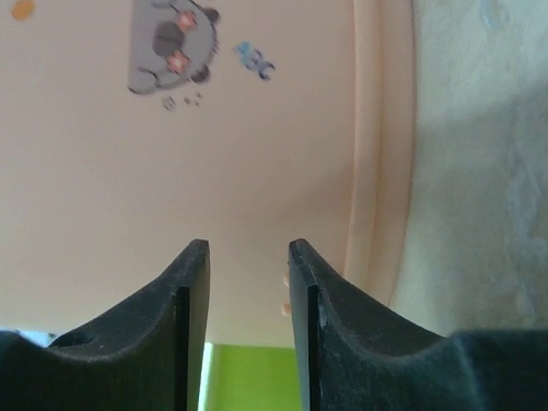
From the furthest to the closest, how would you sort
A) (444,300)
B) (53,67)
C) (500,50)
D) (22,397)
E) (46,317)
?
(46,317), (53,67), (444,300), (500,50), (22,397)

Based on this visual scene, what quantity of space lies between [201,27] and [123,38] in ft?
0.083

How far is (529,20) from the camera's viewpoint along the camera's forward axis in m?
0.090

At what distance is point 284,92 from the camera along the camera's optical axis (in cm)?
14.3

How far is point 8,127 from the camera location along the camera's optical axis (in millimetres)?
152

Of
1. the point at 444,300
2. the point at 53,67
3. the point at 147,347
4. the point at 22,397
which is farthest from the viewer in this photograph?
the point at 53,67

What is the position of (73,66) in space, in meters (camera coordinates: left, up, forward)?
(0.064, 0.045, 0.147)

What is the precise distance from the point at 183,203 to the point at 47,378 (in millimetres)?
113

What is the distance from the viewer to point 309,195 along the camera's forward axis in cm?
14.8

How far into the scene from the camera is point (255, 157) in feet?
0.480

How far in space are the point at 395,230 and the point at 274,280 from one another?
4.3cm

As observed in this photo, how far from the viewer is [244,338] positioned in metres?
0.175

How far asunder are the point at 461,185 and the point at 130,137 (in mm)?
98

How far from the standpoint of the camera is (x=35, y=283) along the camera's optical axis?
0.547 feet

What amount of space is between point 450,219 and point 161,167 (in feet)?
0.284

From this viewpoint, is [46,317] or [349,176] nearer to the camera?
[349,176]

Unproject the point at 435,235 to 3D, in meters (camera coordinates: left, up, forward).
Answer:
(-0.044, -0.008, 0.132)

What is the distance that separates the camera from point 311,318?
0.097 m

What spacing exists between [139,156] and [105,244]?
0.033 meters

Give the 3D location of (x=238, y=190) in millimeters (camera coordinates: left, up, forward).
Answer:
(11, 5, 149)

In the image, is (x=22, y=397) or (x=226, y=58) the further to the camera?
(x=226, y=58)

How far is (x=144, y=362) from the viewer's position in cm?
6.2

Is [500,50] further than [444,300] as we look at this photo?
No
